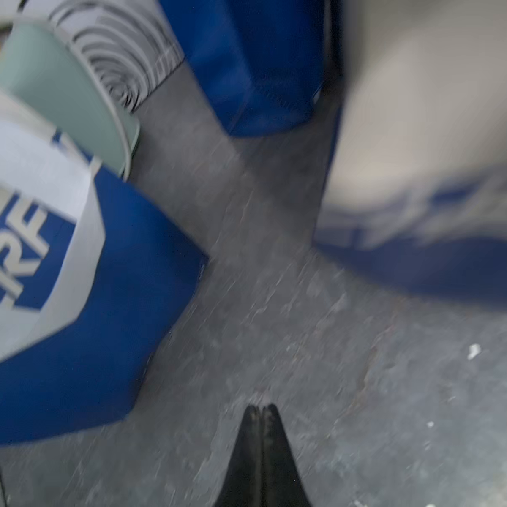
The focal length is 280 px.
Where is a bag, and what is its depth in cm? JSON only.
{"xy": [252, 44], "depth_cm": 26.5}
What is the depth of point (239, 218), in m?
0.335
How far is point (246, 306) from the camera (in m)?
0.300
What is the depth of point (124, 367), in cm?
24.3
